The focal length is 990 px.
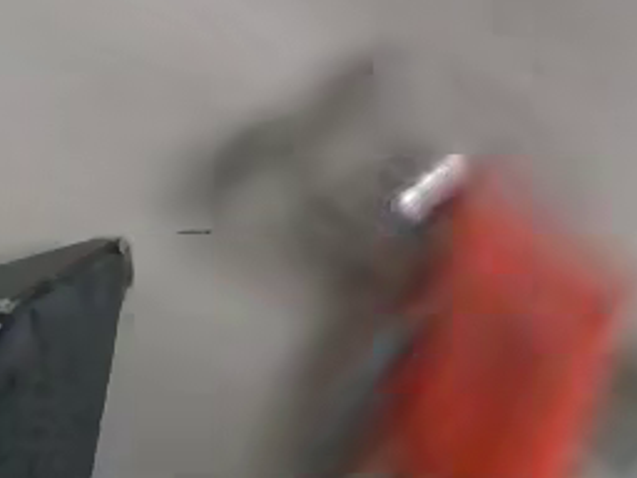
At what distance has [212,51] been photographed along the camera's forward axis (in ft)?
0.396

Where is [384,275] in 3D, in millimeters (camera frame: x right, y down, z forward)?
(8, 4, 117)

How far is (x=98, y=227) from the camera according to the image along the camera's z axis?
107 millimetres

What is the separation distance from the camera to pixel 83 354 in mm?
88

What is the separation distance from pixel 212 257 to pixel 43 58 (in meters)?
0.030

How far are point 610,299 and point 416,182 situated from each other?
0.030 meters

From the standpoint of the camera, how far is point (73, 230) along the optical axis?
105 millimetres

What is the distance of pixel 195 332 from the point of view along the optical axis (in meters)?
0.105

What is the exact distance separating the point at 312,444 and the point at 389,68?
53 millimetres

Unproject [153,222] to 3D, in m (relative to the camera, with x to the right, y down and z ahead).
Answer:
(-0.018, -0.002, 0.110)

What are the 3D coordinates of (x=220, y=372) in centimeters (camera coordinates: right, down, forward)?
(-1.0, 1.4, 10.4)

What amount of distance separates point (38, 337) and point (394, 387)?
1.76 inches

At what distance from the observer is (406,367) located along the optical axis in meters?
0.112

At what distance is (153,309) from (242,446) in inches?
0.68

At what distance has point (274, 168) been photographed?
11.9 cm

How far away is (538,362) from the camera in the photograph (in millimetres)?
118

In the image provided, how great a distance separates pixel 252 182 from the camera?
0.384 ft
